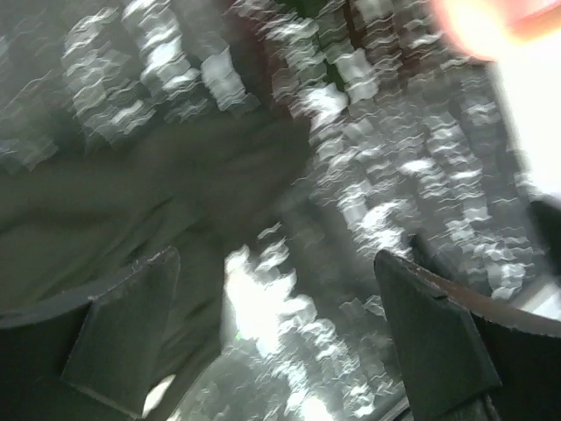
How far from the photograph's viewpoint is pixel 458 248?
0.430 m

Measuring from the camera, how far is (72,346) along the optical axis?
0.074 meters

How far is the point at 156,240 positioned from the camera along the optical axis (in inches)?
12.36

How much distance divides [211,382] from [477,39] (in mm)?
485

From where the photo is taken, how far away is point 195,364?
334 mm

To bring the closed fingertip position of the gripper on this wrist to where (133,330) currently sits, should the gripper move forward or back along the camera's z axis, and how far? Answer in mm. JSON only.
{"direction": "back", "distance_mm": 45}

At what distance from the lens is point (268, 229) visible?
349mm

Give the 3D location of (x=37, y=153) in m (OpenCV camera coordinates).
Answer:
(-0.202, -0.049, 0.279)

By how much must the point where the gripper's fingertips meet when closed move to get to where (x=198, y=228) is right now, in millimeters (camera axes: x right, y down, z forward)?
(-77, -5, 177)

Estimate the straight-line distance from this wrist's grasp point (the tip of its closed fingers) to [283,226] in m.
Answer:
0.204

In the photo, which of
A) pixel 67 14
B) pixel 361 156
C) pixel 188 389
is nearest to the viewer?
pixel 67 14

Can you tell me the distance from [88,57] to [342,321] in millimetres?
357

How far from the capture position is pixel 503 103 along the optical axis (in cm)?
43.8

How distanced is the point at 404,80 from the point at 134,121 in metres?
0.293

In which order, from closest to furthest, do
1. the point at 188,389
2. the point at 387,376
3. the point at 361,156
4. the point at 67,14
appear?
the point at 67,14 < the point at 188,389 < the point at 361,156 < the point at 387,376

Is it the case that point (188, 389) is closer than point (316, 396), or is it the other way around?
point (188, 389)

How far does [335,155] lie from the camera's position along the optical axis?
1.202ft

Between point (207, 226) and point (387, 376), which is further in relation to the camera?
point (387, 376)

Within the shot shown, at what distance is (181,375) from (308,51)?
13.71 inches

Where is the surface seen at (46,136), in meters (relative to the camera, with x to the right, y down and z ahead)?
(-0.195, -0.064, 0.281)

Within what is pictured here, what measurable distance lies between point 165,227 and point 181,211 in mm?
20

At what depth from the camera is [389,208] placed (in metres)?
0.393

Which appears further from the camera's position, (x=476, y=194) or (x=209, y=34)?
(x=476, y=194)

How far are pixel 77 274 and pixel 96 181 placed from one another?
3.23 inches

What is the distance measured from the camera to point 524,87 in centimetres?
44.8

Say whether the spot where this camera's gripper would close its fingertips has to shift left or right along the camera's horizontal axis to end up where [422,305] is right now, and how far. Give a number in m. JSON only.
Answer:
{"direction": "right", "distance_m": 0.045}

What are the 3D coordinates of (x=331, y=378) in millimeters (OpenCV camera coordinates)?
(56, 186, 383)
